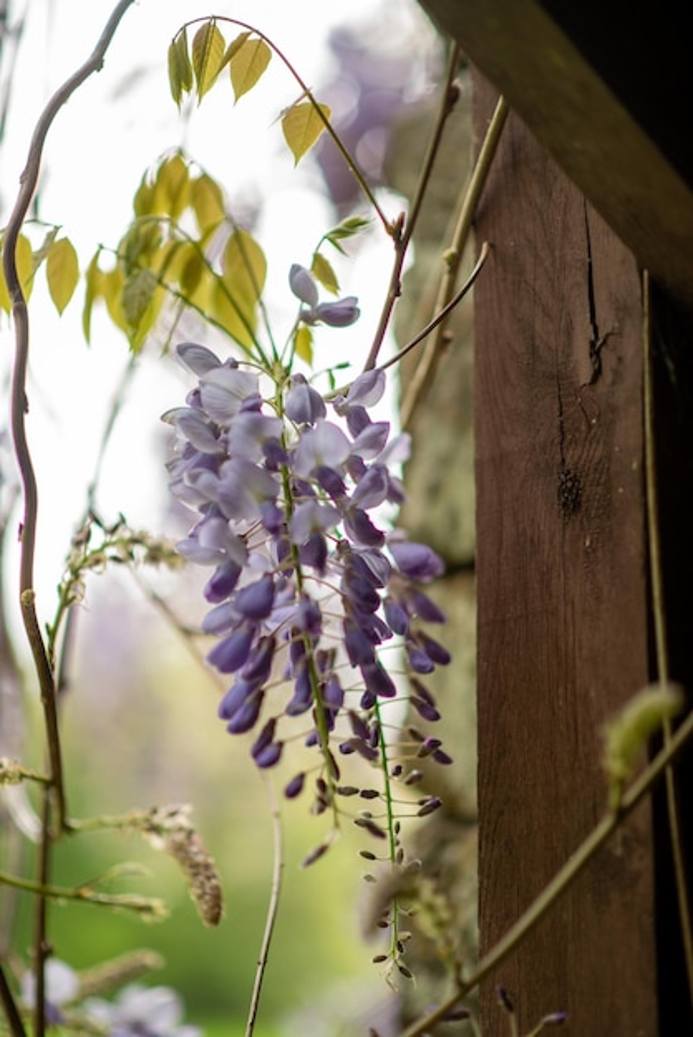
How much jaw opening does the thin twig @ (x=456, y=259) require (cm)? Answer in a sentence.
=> My estimate is 0.8 cm.
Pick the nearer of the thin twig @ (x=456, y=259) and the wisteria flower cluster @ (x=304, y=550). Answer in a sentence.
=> The wisteria flower cluster is nearer the lens.
